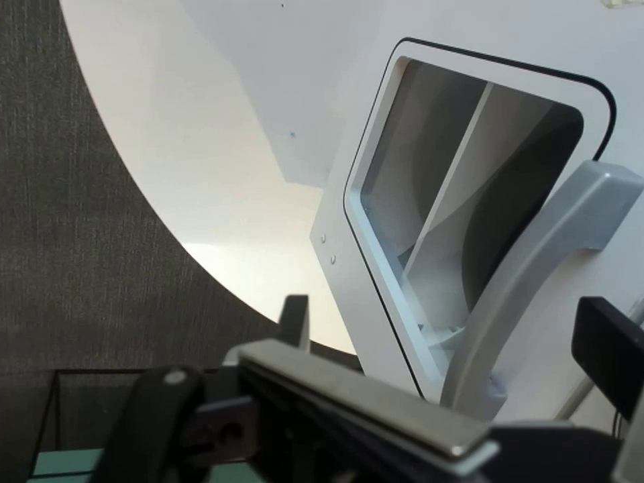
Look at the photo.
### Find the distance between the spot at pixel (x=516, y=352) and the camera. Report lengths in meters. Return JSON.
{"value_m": 0.199}

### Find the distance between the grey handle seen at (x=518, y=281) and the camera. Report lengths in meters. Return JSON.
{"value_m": 0.167}

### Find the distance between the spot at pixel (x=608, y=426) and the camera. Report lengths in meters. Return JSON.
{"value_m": 0.157}

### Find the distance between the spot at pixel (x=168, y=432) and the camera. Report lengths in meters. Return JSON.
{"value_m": 0.095}

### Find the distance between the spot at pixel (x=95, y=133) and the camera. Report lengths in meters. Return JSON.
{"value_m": 1.157}

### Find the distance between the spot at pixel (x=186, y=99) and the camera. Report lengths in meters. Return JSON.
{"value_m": 0.429}

